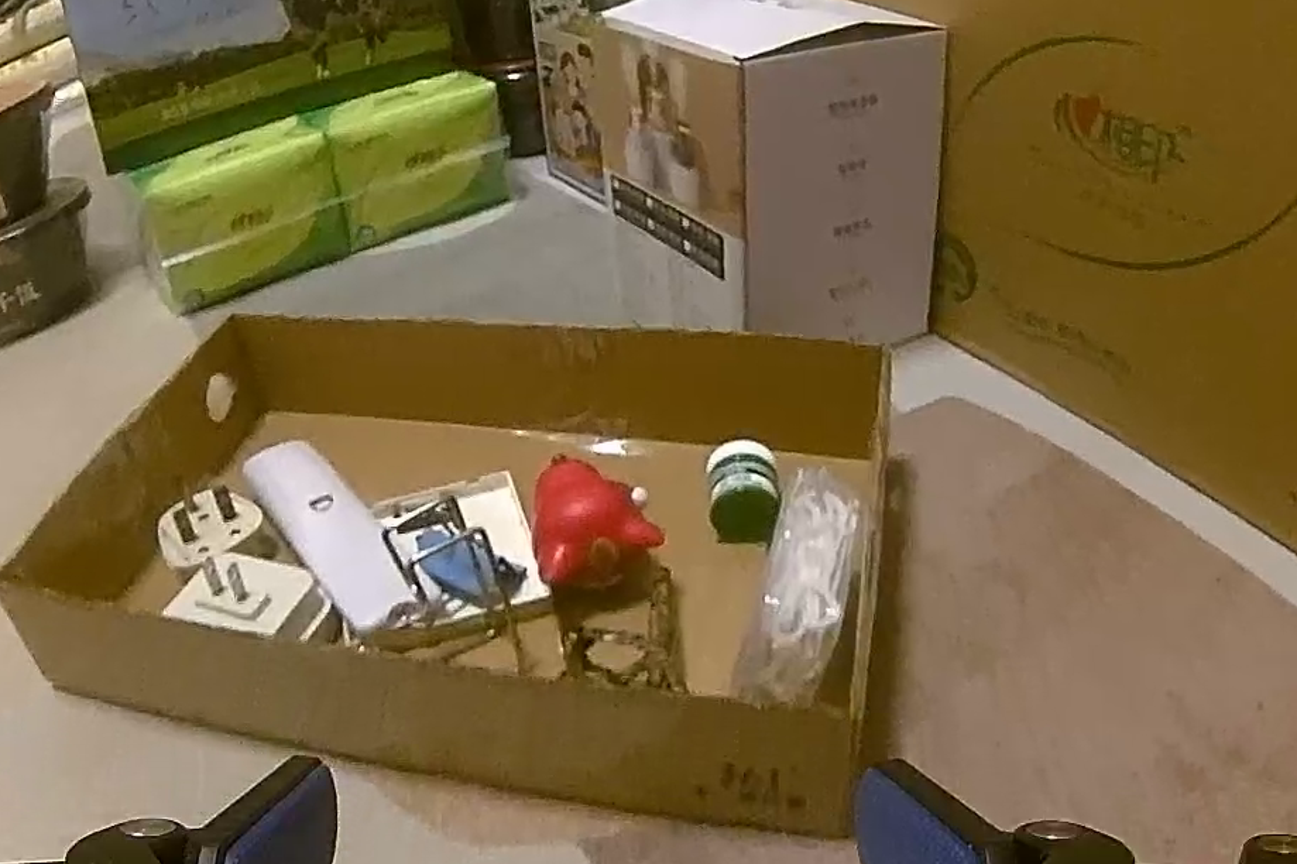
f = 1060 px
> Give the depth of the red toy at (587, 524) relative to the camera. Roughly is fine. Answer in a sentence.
By my estimate, the red toy at (587, 524) is 413 millimetres from the camera.
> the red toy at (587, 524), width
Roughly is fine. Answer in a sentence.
The real-world width of the red toy at (587, 524) is close to 46 millimetres.
